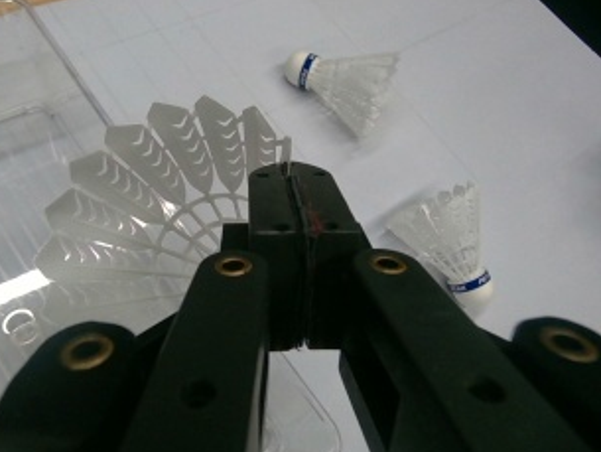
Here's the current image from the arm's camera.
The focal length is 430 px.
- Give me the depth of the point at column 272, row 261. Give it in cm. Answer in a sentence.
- The camera sees the point at column 272, row 261 at a depth of 8.8 cm.
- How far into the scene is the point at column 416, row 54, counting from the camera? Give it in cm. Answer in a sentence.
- The point at column 416, row 54 is at a depth of 40.4 cm.
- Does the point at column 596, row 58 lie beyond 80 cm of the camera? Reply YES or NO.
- NO
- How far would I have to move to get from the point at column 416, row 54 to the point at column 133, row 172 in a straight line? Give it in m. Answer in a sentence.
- The segment joining the point at column 416, row 54 and the point at column 133, row 172 has a length of 0.329 m.
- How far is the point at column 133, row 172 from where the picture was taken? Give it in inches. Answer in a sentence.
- Seen from the camera, the point at column 133, row 172 lies at a depth of 6.3 in.
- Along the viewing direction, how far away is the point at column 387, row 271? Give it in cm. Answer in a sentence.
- The depth of the point at column 387, row 271 is 8.1 cm.
